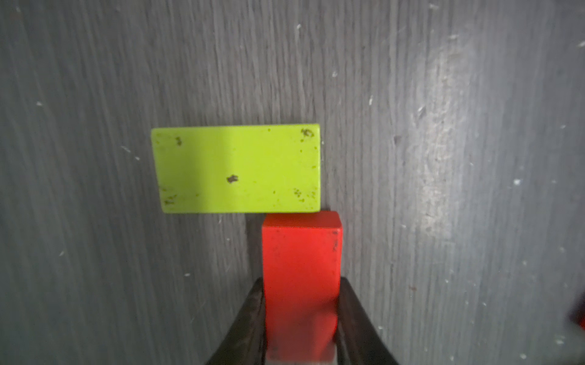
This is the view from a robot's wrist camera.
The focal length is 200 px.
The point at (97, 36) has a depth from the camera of 0.08 metres.
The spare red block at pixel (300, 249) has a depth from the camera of 0.07 metres.
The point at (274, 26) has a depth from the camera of 0.07 metres.
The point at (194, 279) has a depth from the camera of 0.10 metres.
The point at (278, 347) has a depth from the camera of 0.08 metres.
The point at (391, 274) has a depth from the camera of 0.09 metres.
